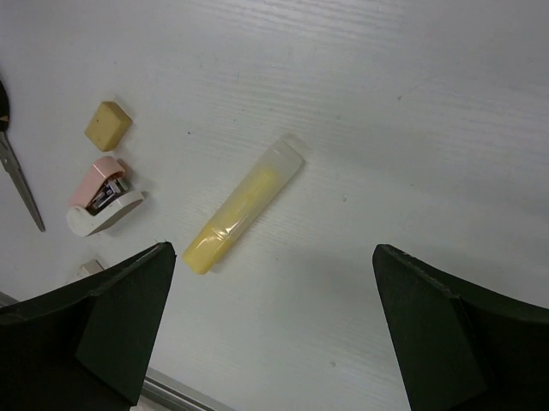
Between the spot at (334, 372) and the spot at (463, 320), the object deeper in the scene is the spot at (334, 372).
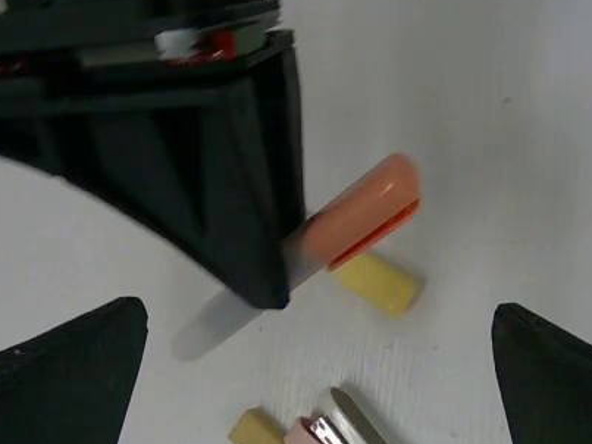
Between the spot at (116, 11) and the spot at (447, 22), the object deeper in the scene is the spot at (447, 22).
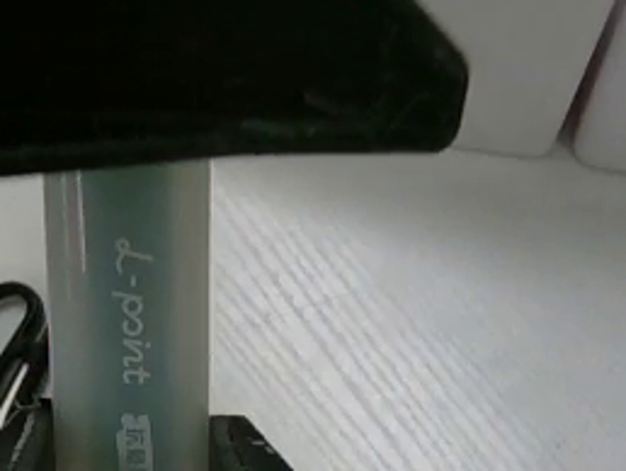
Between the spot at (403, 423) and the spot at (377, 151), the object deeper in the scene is the spot at (403, 423).
